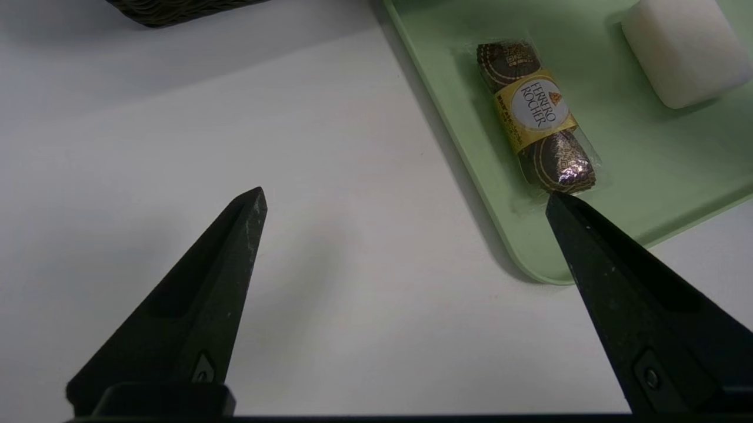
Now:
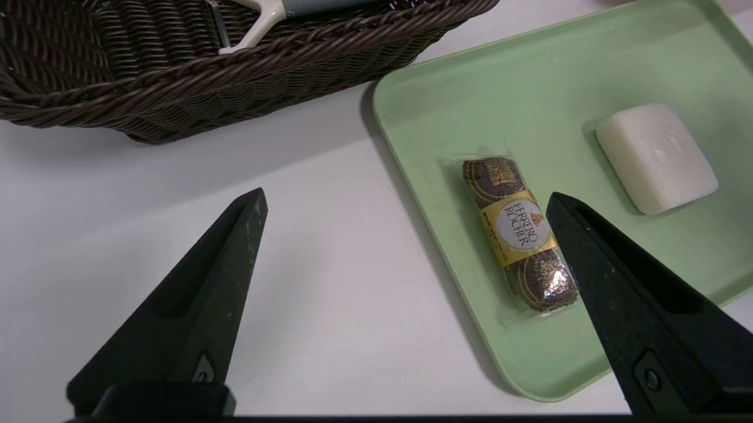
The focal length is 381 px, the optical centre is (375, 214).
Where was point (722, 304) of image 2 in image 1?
[749, 199]
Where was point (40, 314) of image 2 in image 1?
[44, 190]
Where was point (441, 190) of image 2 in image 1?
[454, 79]
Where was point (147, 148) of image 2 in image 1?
[147, 31]
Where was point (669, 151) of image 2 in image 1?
[703, 37]
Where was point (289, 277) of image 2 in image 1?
[295, 160]
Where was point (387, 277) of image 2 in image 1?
[397, 163]
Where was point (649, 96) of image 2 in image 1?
out of view
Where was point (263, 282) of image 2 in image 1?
[269, 165]
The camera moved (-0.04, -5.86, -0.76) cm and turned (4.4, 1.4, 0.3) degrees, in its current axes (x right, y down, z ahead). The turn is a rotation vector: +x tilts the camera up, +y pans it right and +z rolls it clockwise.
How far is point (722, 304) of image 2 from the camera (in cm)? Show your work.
Same point in image 1: (749, 199)
Lens distortion: small
Corrected for the turn = (749, 199) rotated by (-4.4, -1.4, -0.3) degrees = (731, 226)
Disparity in y = 226 - 304 = -78 px
Pixels from centre = 226 - 214 = 12 px
Depth = (focal length * move down - pixels from centre * move ahead) / disparity = (381 * (-5.86) - 12 * (-0.76)) / (-78) = (-2232.66 - (-9.12)) / (-78) = -2223.54 / (-78) = 28.5 cm
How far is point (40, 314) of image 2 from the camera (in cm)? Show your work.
Same point in image 1: (44, 190)
Lens distortion: small
Corrected for the turn = (44, 190) rotated by (-4.4, -1.4, -0.3) degrees = (28, 221)
Disparity in y = 221 - 314 = -93 px
Pixels from centre = 221 - 214 = 7 px
Depth = (focal length * move down - pixels from centre * move ahead) / disparity = (381 * (-5.86) - 7 * (-0.76)) / (-93) = (-2232.66 - (-5.32)) / (-93) = -2227.34 / (-93) = 23.9 cm
